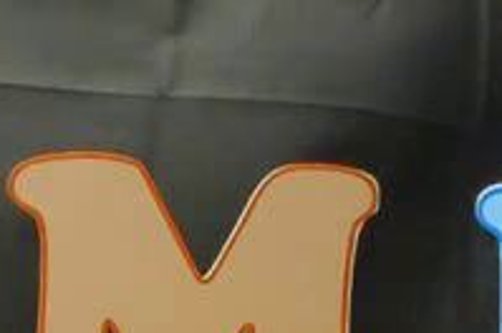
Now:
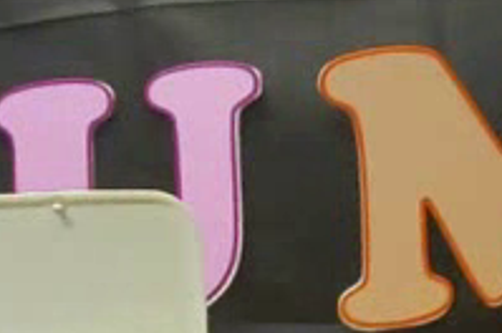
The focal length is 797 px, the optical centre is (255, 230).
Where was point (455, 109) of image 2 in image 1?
[153, 228]
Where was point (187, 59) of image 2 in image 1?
out of view
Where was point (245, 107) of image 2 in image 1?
out of view
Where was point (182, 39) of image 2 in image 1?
out of view
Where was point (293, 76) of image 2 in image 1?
out of view
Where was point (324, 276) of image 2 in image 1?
out of view
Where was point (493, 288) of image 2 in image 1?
out of view
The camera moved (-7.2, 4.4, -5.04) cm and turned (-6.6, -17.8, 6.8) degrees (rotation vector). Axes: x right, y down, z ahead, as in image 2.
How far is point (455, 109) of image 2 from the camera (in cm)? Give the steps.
Same point in image 1: (153, 228)
Lens distortion: too large to triangulate
Estimated depth ~ 74.7 cm
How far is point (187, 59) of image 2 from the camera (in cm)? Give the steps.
Same point in image 1: out of view, so can't triangulate
Estimated depth ~ 81.7 cm
